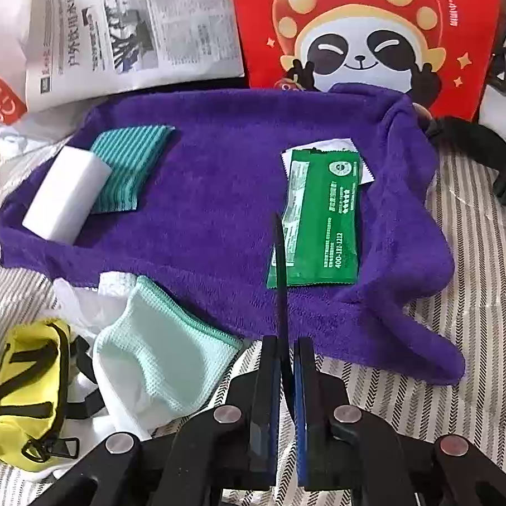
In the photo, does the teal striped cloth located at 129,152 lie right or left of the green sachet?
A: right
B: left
B
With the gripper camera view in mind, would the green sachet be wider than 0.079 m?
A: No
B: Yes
A
